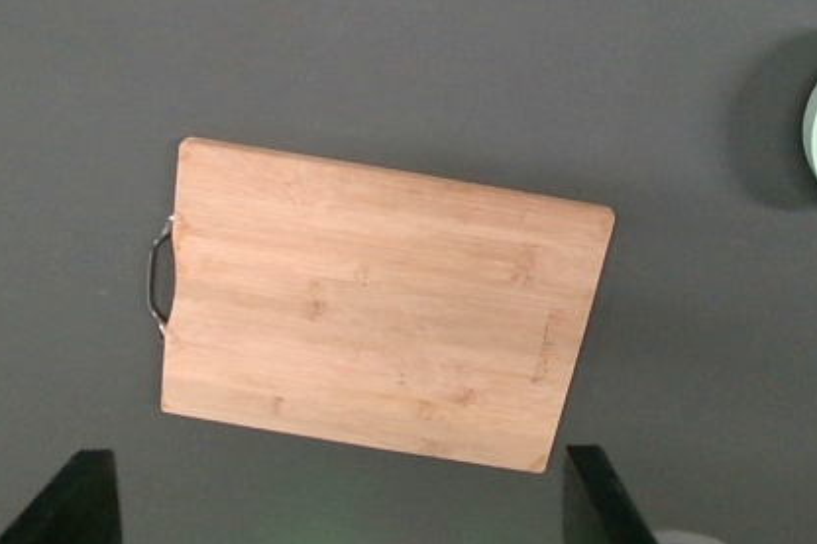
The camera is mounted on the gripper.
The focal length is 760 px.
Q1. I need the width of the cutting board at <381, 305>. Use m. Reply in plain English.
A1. Measured across, the cutting board at <381, 305> comes to 0.327 metres.

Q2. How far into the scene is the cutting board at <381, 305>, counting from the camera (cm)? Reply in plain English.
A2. The distance from the camera to the cutting board at <381, 305> is 60.2 centimetres.

